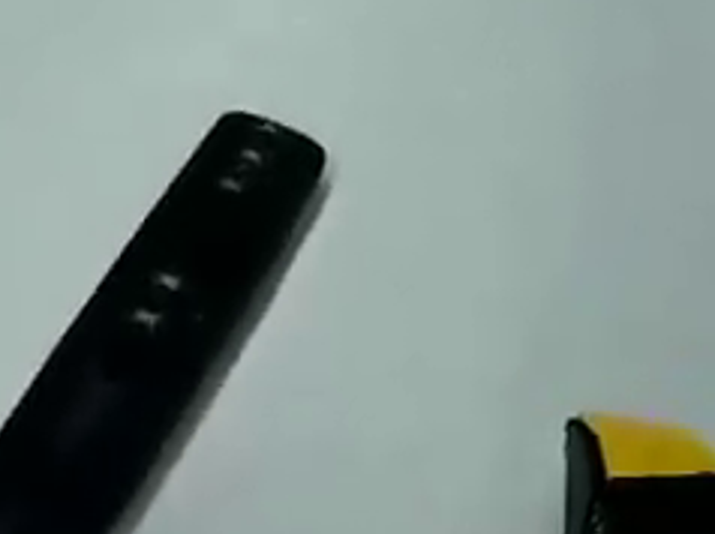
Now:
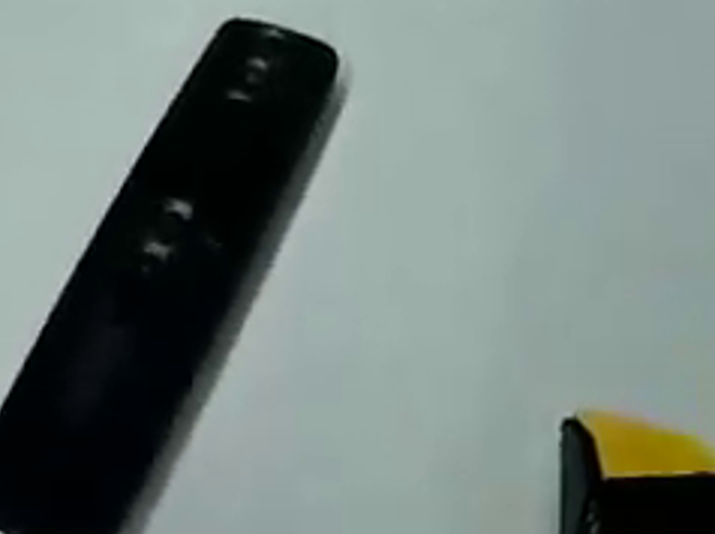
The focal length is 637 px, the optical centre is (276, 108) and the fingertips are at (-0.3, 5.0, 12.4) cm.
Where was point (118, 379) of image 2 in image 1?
[105, 427]
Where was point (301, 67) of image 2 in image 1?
[290, 161]
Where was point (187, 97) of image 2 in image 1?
[183, 182]
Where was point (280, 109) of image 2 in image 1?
[269, 196]
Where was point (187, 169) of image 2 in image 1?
[177, 247]
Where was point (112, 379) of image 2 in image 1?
[99, 427]
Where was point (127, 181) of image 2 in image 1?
[123, 254]
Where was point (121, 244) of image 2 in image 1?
[111, 314]
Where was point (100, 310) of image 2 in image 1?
[89, 370]
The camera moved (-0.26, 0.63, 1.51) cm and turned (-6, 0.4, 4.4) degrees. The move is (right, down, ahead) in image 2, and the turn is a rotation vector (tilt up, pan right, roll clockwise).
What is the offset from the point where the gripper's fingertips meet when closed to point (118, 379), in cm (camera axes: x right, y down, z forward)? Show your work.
In image 1: (105, 427)
Lens distortion: too large to triangulate
Estimated depth ≈ 13.1 cm
Right of the camera ≈ -3.5 cm
Down from the camera ≈ 6.1 cm
From the fingertips = (right, down, depth) − fingertips = (-3.5, 6.1, 13.1) − (-0.3, 5.0, 12.4) = (-3.2, 1.1, 0.7) cm
Between the fingers? maybe
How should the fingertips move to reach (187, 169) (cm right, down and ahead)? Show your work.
In image 1: (177, 247)
Lens distortion: too large to triangulate
Estimated depth ≈ 15.8 cm
Right of the camera = (x − centre x) × depth ÷ focal length = (187 − 276) × 15.8 ÷ 637 = -2.2 cm
Down from the camera = (y − centre y) × depth ÷ focal length = (169 − 108) × 15.8 ÷ 637 = 1.5 cm
From the fingertips = (right, down, depth) − fingertips = (-2.2, 1.5, 15.8) − (-0.3, 5.0, 12.4) = (-1.9, -3.5, 3.4) cm
Between the fingers? no
